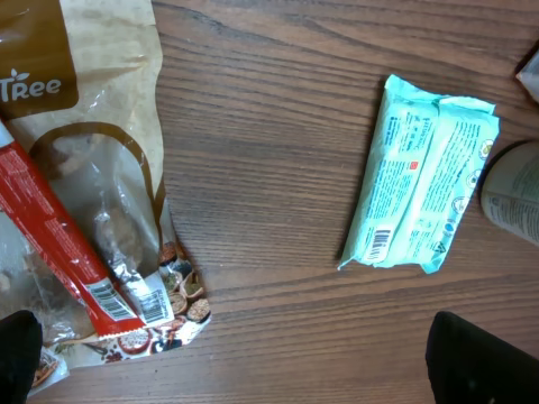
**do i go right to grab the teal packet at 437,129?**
Yes.

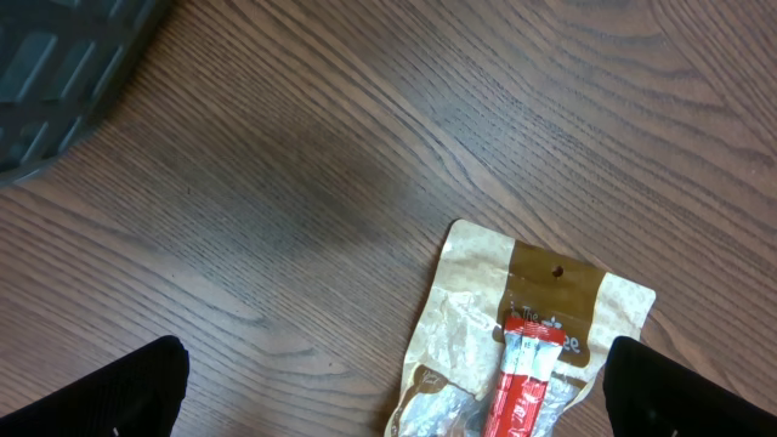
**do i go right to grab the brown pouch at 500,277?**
Yes.

